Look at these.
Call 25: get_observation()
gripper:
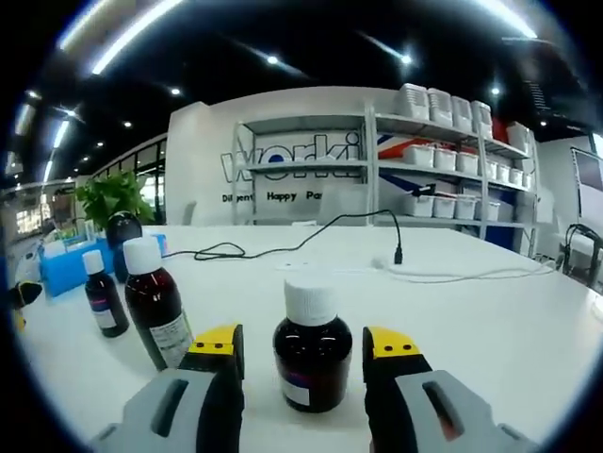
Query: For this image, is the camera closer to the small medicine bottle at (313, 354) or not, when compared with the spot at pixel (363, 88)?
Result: Yes.
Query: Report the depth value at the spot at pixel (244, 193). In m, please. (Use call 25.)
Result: 2.65 m.
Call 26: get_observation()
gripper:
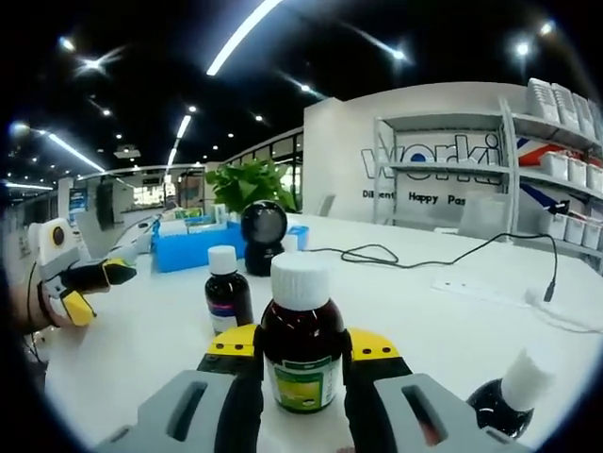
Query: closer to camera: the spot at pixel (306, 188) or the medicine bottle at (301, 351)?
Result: The medicine bottle at (301, 351).
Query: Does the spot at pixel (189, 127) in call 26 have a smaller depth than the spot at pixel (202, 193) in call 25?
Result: No.
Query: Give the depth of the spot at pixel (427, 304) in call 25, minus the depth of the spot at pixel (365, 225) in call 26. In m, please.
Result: -0.70 m.
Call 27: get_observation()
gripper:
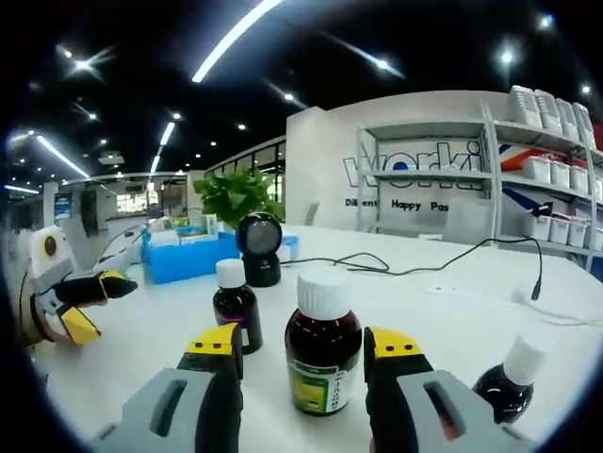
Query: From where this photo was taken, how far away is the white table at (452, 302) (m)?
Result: 0.25 m.
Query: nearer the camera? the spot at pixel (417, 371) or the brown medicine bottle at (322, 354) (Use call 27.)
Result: The spot at pixel (417, 371).
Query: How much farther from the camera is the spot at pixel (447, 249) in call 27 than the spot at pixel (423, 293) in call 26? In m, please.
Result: 0.33 m.
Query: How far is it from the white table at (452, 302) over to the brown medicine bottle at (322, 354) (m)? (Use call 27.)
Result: 0.29 m.
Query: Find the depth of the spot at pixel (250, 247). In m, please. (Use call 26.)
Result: 0.37 m.
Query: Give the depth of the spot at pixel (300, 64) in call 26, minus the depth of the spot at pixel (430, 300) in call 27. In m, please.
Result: 1.80 m.
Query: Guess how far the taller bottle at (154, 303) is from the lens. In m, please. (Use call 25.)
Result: 0.10 m.
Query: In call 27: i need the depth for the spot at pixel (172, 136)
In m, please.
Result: 3.70 m.
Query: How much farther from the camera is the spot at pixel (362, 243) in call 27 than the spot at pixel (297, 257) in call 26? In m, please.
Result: 0.64 m.
